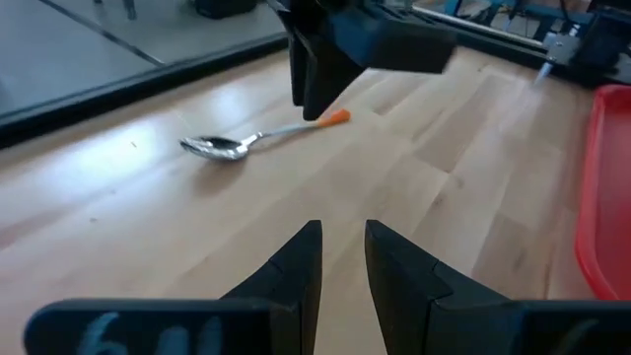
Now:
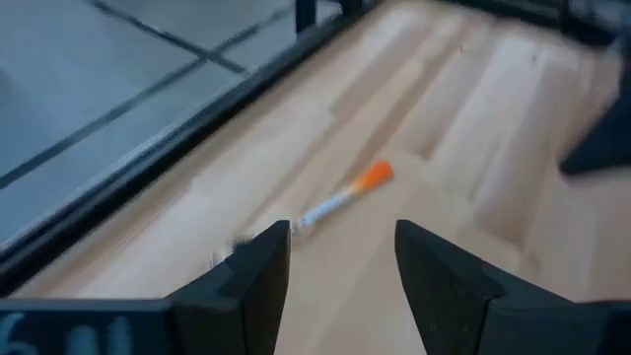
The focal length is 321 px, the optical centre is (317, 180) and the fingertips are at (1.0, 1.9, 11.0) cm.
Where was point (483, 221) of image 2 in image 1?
[422, 153]
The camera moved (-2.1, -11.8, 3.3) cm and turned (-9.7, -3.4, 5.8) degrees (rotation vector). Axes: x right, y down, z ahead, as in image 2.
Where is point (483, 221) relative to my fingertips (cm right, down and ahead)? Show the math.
Same point in image 1: (422, 153)
Lens distortion: small
With the camera's turn undone = (422, 153) rotated by (9.7, 3.4, -5.8) degrees = (441, 84)
Disparity in y = 84 − 221 = -137 px
Pixels from centre = 84 − 180 = -96 px
Depth = (focal length × move down − pixels from centre × move ahead) ÷ disparity = (321 × (-11.8) − (-96) × 3.3) ÷ (-137) = (-3787.8 − (-316.8)) ÷ (-137) = -3471 ÷ (-137) = 25.3 cm
Right of the camera = (x − centre x) × depth ÷ focal length = (483 − 317) × 25.3 ÷ 321 = 13.1 cm
Down from the camera = (y − centre y) × depth ÷ focal length = (221 − 180) × 25.3 ÷ 321 = 3.2 cm
From the fingertips = (right, down, depth) − fingertips = (13.1, 3.2, 25.3) − (1.0, 1.9, 11.0) = (12.1, 1.3, 14.3) cm
Would the fingertips close on that exact spot? no
